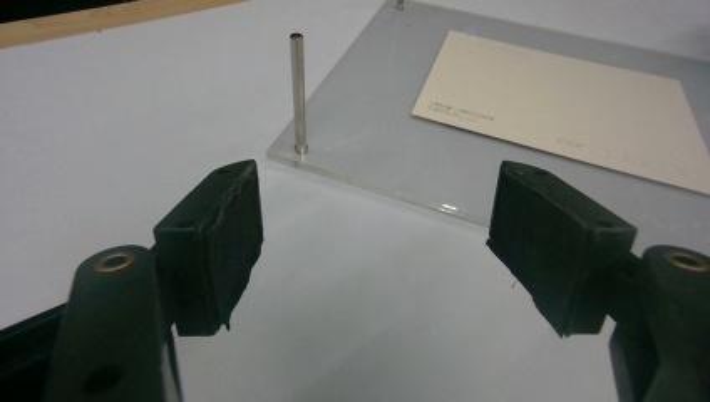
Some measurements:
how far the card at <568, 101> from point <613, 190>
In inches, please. approx. 3.4 inches
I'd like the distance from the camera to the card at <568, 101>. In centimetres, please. approx. 25.9 centimetres
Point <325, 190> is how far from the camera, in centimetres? approx. 19.3 centimetres
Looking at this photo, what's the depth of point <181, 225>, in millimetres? approx. 72 millimetres
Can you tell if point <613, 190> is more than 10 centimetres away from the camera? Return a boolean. true
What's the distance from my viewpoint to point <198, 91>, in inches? approx. 9.7 inches
